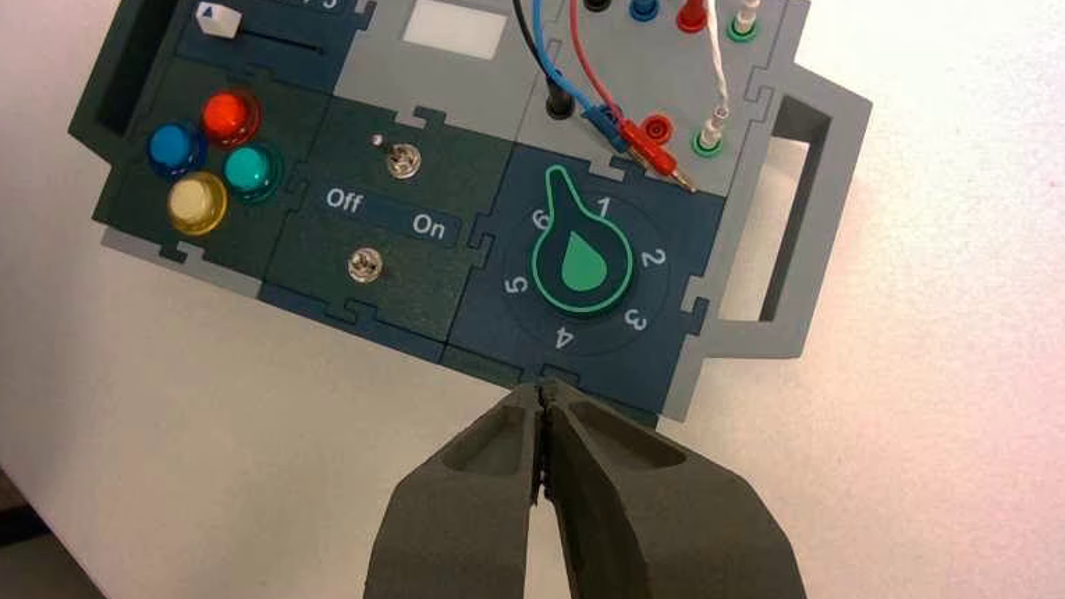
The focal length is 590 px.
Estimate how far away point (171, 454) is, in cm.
38.2
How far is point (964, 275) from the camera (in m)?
0.32
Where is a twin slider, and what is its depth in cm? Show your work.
Pixel: (220, 20)
Edges: (195, 13), (238, 27)
Size in pixels = √((238 − 195)² + (27 − 13)²) = 45 px
True size ≈ 2.2 cm
Depth = focal length × true size / size in pixels = 590 × 2.2 / 45 = 28.8 cm
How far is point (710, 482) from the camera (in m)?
0.08
